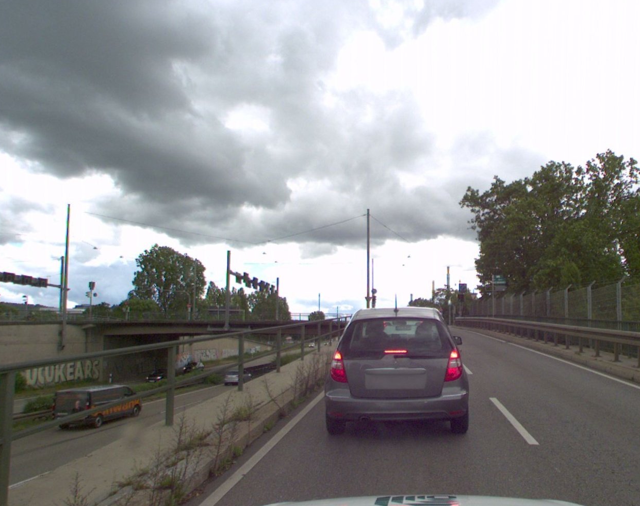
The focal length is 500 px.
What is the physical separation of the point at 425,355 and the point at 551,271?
1068 inches

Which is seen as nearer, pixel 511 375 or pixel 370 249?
pixel 511 375

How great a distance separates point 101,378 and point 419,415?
201 feet

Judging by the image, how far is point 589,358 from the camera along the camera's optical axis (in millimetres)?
12092

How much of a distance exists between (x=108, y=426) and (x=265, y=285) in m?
46.4

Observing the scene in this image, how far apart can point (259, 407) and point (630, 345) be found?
34.2 feet

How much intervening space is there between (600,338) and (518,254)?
29658 millimetres

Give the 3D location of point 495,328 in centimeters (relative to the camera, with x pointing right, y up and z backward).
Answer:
(1071, -447, -2846)

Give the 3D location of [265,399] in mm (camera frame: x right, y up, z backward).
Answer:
(-755, -2231, -7756)

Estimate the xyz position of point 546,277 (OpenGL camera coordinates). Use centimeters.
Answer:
(1441, -146, -2952)

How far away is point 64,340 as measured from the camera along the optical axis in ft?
182

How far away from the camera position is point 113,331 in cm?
6093

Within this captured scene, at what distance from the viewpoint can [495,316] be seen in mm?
31610

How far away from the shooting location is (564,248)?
1162 inches

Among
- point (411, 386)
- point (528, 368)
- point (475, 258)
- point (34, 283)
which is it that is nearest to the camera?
point (411, 386)

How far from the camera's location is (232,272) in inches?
2340

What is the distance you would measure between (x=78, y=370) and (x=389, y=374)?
58349mm

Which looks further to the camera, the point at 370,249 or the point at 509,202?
the point at 370,249

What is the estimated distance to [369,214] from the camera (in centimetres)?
5230

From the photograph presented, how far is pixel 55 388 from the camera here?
169ft

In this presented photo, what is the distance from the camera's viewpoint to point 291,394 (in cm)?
819

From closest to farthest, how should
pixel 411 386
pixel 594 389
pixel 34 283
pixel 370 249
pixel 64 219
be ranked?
pixel 411 386, pixel 594 389, pixel 370 249, pixel 64 219, pixel 34 283

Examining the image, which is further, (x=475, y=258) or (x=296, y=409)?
(x=475, y=258)
